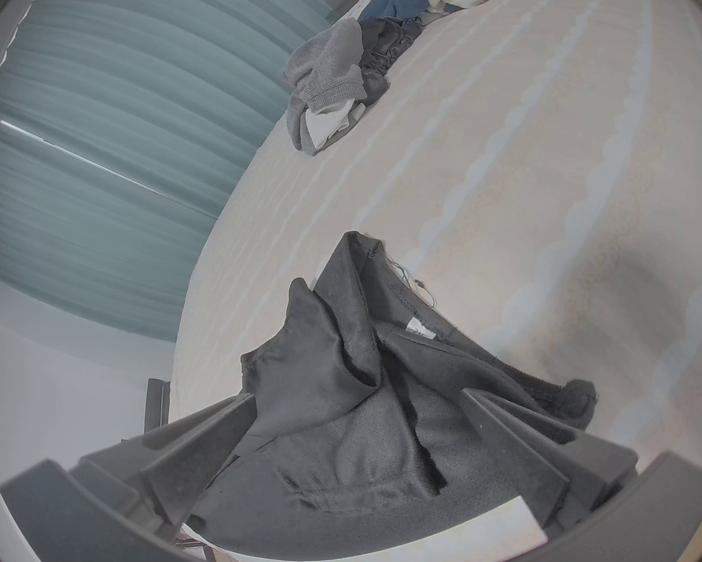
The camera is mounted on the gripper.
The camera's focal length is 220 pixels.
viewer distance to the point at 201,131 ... 108 centimetres
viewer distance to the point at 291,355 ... 19 centimetres
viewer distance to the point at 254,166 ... 88 centimetres
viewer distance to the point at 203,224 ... 147 centimetres
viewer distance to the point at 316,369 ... 15 centimetres
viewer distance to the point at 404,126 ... 21 centimetres
